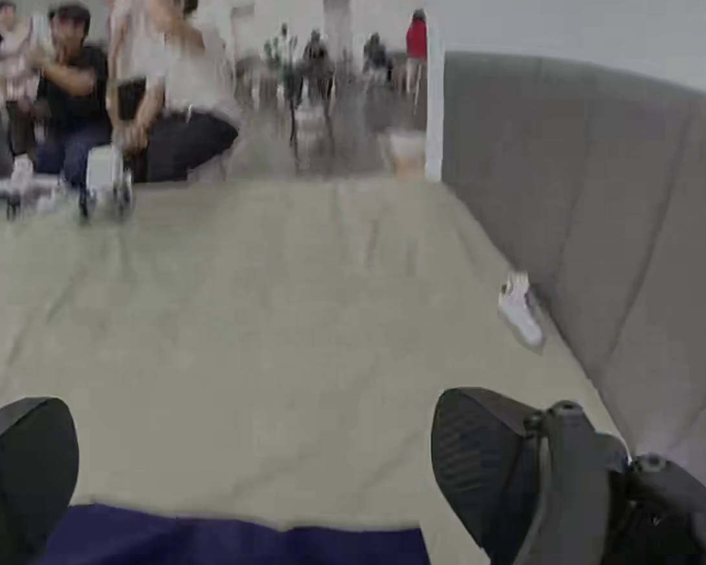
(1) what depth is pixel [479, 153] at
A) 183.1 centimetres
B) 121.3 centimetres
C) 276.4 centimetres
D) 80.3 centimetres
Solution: D
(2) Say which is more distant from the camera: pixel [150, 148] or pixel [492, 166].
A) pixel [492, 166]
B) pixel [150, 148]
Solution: B
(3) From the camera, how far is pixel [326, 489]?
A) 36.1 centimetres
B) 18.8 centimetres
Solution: A
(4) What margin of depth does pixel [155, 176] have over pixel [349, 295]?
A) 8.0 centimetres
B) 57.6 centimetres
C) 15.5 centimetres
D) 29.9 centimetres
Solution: B
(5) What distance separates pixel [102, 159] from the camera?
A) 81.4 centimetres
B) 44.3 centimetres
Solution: A
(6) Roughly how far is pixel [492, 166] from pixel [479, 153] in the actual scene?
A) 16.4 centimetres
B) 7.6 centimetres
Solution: B
